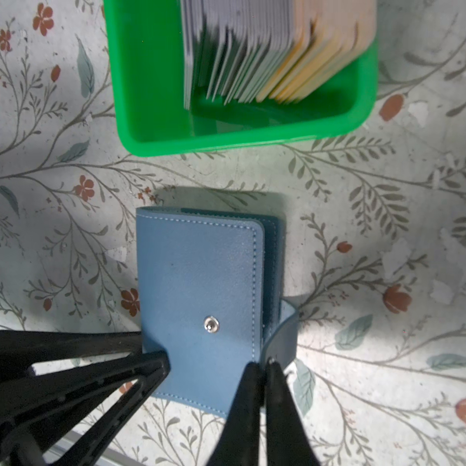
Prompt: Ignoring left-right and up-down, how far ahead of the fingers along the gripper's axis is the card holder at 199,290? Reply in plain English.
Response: For the fingertips to be even with the card holder at 199,290, the arm must advance 0.042 meters.

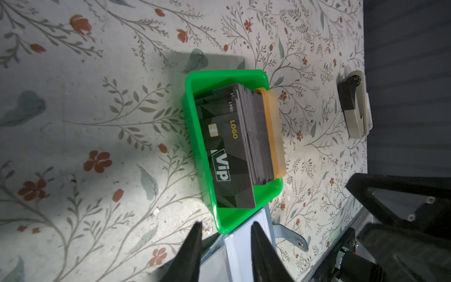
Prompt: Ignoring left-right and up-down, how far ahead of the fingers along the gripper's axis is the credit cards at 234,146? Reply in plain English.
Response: For the fingertips to be even with the credit cards at 234,146, the arm must advance 0.065 meters.

